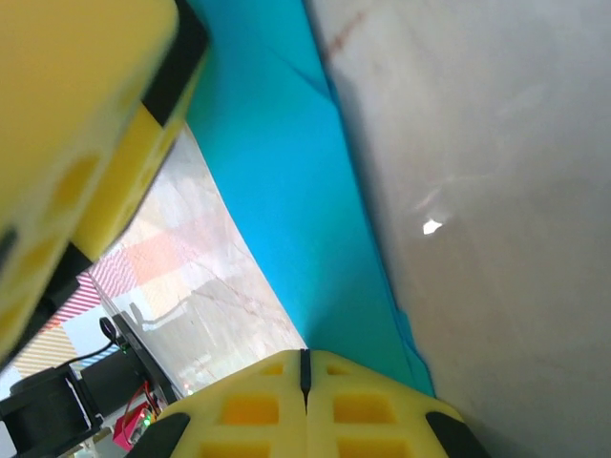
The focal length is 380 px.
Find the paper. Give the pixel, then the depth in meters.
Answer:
(287, 191), 0.075 meters

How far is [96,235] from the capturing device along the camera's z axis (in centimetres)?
9.0

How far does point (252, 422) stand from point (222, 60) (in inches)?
2.81

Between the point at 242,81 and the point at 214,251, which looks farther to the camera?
the point at 214,251

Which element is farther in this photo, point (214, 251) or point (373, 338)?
point (214, 251)

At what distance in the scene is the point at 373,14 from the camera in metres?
0.047

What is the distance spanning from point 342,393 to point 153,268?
0.170m

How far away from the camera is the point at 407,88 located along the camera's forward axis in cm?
4.7

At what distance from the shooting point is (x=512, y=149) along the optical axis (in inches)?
1.59

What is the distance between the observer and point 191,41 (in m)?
0.074

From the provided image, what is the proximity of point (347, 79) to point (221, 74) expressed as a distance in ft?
0.112

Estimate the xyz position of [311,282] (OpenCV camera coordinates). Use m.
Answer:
(0.002, 0.012, 0.082)

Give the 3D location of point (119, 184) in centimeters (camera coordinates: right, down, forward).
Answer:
(-4.1, -1.0, 8.5)

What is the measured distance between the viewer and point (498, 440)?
59 mm

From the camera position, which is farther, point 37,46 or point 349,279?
point 349,279

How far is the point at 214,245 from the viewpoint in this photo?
0.122 metres

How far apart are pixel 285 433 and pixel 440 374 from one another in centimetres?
2.8

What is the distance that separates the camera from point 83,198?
0.175 feet
